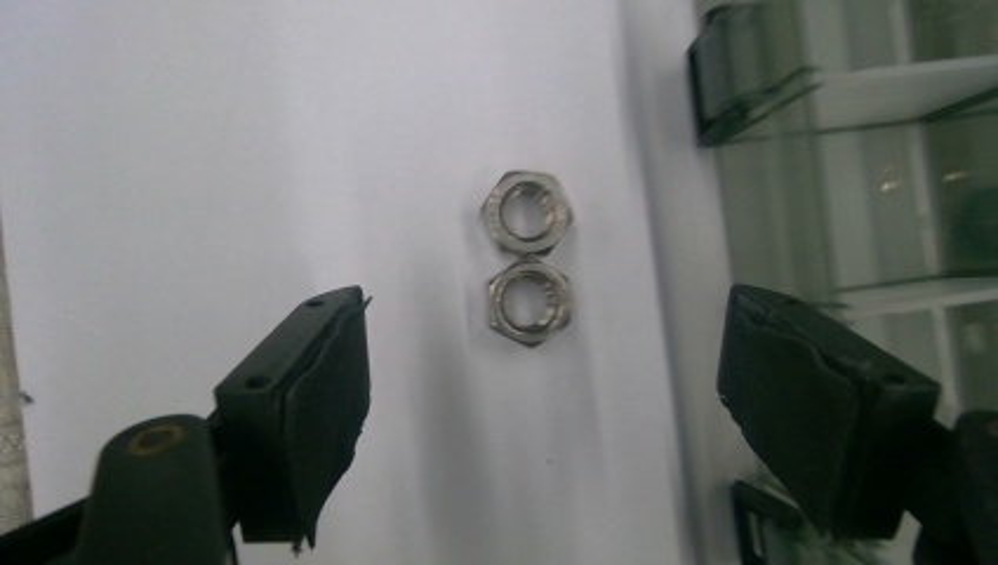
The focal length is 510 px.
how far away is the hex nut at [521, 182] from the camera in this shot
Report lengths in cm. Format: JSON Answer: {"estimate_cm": 13.0}
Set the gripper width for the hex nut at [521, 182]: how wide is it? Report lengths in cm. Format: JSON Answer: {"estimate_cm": 2.2}
